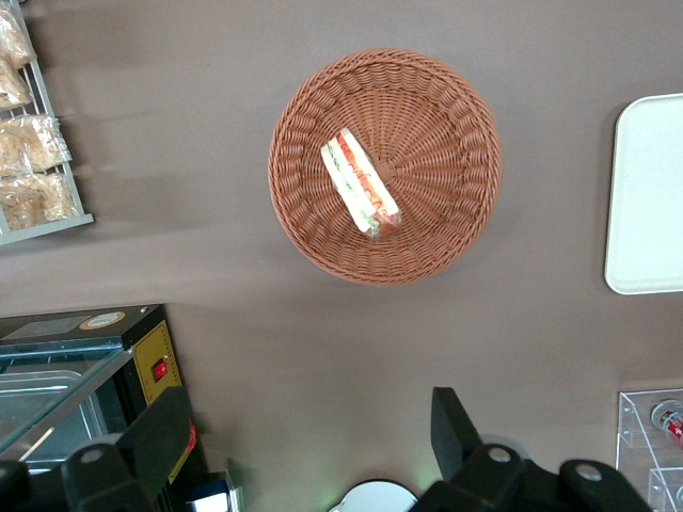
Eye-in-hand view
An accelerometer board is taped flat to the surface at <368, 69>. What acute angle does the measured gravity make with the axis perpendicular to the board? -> around 61 degrees
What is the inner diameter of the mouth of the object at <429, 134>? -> around 27.5 centimetres
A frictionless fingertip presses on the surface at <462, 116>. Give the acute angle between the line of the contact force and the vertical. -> around 59 degrees
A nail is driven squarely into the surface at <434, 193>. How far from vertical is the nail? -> around 1 degree
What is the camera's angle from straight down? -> around 16 degrees
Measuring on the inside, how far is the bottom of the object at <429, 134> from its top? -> around 4.4 centimetres
